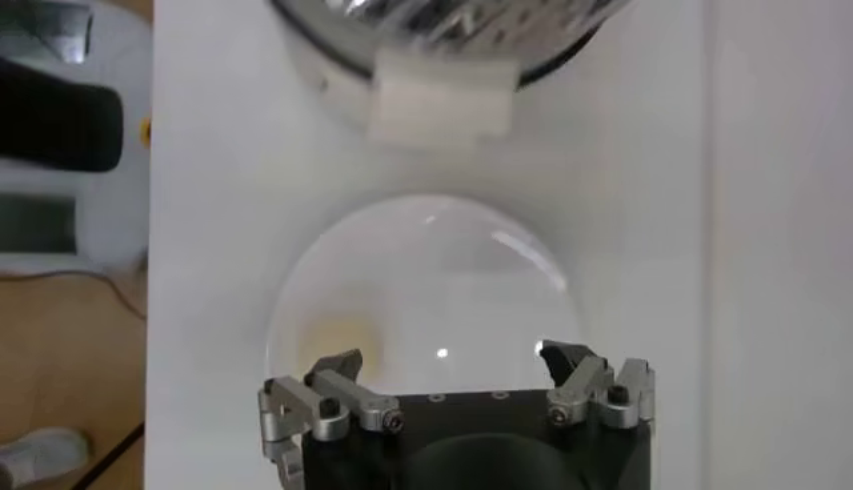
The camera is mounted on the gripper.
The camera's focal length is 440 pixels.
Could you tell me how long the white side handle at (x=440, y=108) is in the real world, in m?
That's around 0.092 m.
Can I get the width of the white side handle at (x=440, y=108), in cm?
About 5.5 cm.
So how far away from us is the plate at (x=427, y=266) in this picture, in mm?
Around 464 mm.
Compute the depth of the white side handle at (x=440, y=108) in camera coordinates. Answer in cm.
Close to 27.8 cm.
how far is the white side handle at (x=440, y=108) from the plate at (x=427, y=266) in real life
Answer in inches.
Estimated: 8.4 in.
